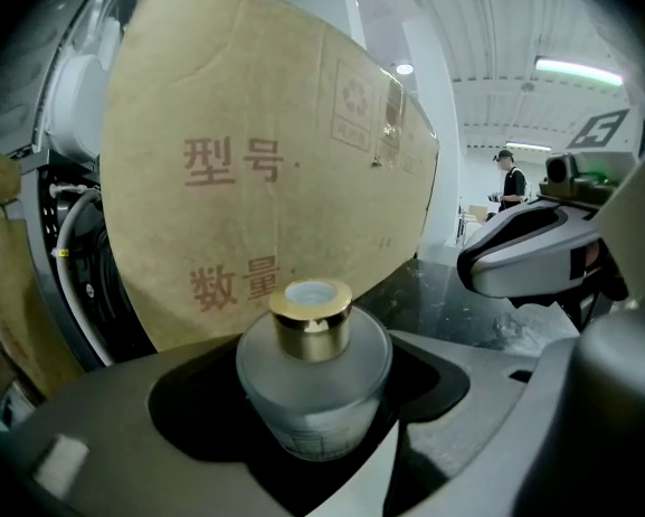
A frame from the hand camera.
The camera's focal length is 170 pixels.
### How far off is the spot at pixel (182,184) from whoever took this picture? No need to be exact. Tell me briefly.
Maybe 7 centimeters.

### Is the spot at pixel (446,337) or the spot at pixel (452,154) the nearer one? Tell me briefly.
The nearer one is the spot at pixel (446,337).

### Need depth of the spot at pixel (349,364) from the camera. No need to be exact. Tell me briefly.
That's 7 centimeters.

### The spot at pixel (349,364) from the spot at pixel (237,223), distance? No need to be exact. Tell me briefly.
About 10 centimeters, straight-line.

